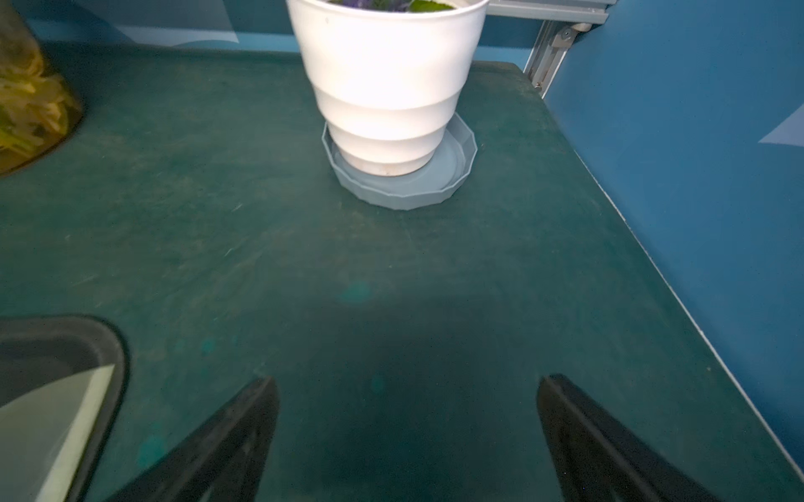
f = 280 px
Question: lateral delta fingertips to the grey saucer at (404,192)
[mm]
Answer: right by 1

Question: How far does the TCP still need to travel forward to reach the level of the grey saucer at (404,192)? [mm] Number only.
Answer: 167

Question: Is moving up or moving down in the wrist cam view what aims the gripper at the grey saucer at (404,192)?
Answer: up

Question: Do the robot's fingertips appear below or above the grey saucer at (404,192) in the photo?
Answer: below

